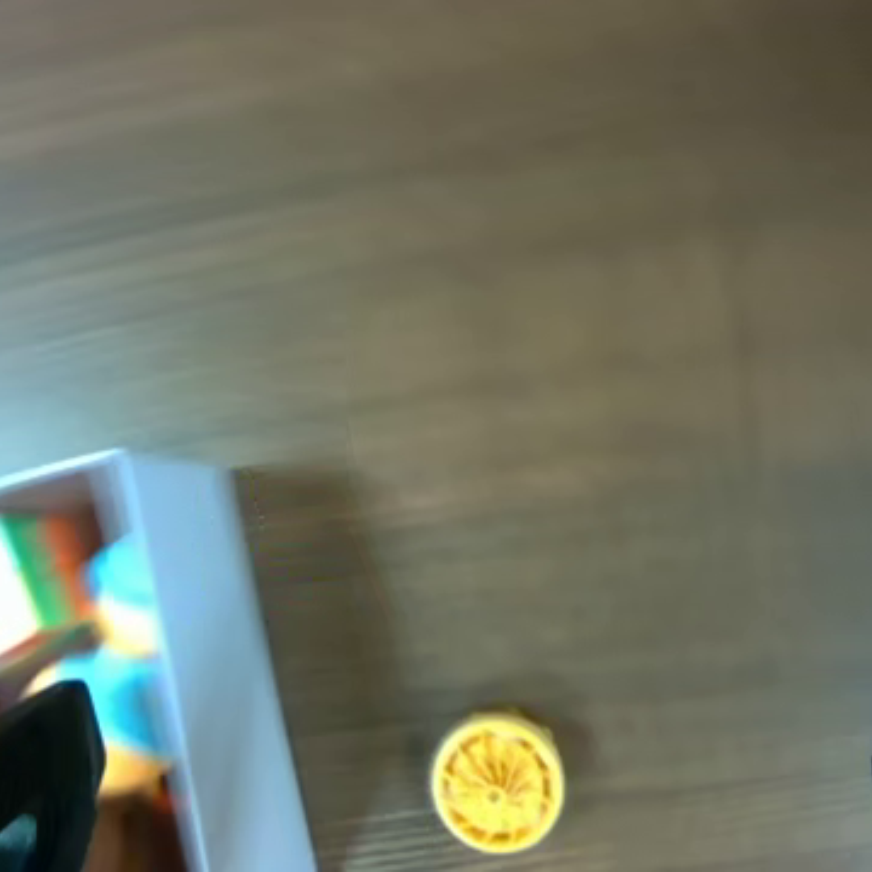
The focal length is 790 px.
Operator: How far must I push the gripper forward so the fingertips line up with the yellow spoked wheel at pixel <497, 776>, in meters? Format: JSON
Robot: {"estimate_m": 0.147}
